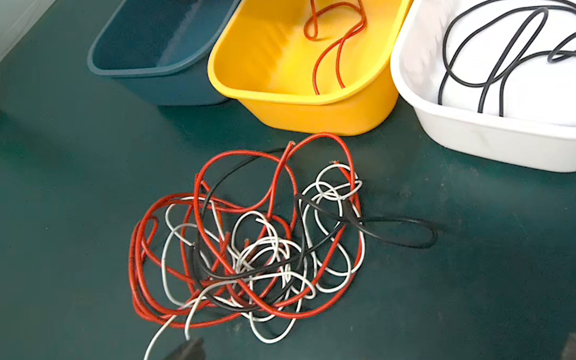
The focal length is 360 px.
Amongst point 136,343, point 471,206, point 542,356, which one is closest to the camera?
point 542,356

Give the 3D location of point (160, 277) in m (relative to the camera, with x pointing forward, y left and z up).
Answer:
(0.326, 0.096, -0.071)

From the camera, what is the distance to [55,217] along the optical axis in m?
0.417

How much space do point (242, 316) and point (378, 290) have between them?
0.101 meters

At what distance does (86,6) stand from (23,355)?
0.496 m

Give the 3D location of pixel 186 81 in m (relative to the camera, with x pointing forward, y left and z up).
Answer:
(0.368, 0.090, 0.089)

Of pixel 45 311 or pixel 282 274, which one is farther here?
pixel 45 311

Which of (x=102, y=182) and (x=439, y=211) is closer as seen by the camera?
(x=439, y=211)

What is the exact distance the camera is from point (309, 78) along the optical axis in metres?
0.355

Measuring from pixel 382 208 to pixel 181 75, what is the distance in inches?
8.78

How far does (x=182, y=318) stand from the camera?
299mm

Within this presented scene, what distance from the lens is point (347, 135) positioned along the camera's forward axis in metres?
0.299

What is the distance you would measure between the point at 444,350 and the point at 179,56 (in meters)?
0.411

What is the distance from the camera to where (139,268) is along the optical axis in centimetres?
33.0

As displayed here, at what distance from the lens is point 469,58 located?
0.281 m

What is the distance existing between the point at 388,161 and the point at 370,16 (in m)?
0.168

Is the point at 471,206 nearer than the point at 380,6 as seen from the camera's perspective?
Yes

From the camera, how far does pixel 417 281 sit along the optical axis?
0.227 m

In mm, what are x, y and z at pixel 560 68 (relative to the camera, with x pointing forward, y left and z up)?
(239, -215, 82)

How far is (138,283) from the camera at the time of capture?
326 mm

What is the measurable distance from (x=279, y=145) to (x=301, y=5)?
0.169 m

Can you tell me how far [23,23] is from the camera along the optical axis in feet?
2.291

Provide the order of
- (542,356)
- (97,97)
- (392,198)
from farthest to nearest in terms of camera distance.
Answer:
(97,97) → (392,198) → (542,356)
